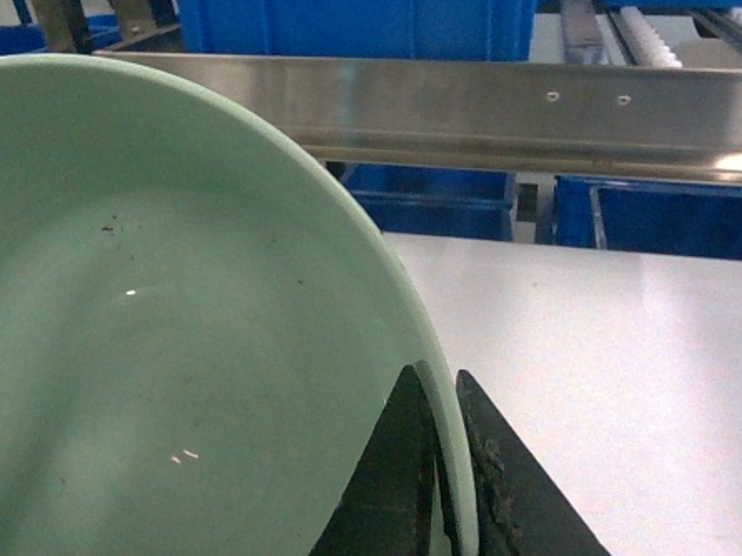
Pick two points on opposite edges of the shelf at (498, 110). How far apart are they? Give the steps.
Physical size ≈ 9.8 cm
Opposite edges: (497, 169), (500, 64)
Size in pixels = sqrt((500 - 497)^2 + (169 - 64)^2) = 105 px
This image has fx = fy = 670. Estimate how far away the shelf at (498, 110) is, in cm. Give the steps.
Depth = focal length * physical size / size in pixels = 670 * 9.8 / 105 = 62.5 cm
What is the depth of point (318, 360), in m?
0.113
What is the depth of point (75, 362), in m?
0.127
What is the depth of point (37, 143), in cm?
9.6
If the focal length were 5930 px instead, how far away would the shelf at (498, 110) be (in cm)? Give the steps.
Depth = focal length * physical size / size in pixels = 5930 * 9.8 / 105 = 553.5 cm
